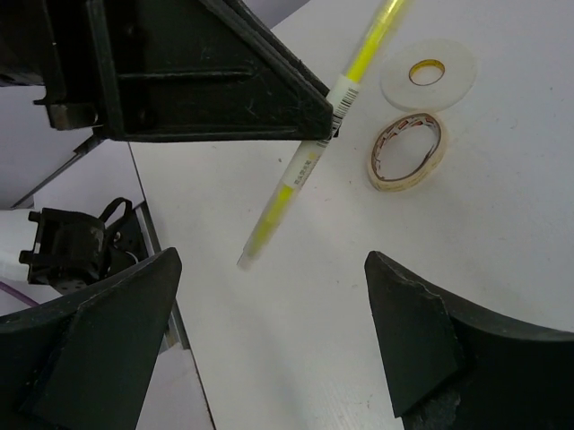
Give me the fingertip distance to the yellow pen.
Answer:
2.8 inches
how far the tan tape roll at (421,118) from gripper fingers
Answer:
13.2 inches
